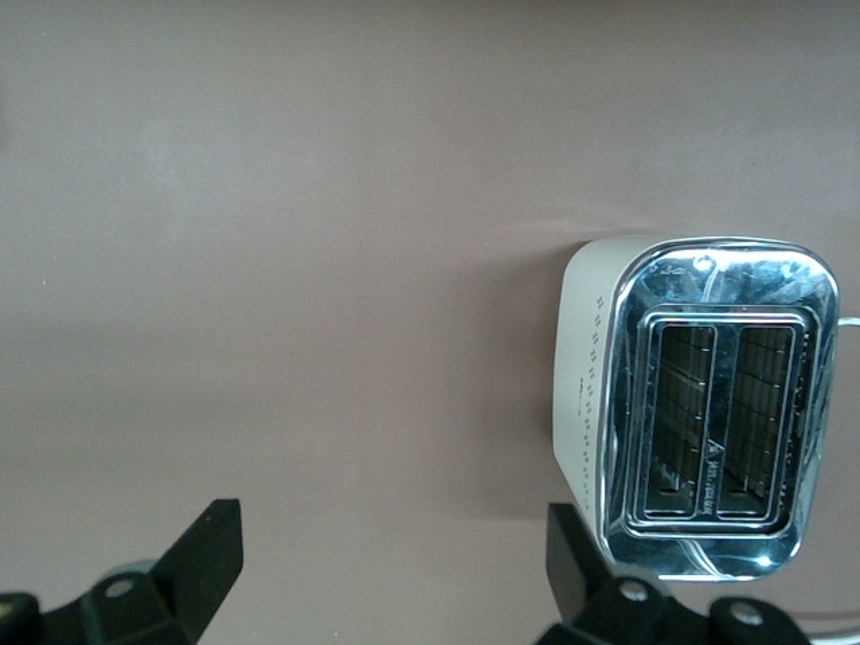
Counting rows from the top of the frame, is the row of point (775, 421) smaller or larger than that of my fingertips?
Smaller
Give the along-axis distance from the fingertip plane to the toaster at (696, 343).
7.6 inches
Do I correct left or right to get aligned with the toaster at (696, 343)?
Right
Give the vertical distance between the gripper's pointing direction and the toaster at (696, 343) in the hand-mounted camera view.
Up: 1.0 inches
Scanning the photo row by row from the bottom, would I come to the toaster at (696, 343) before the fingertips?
No
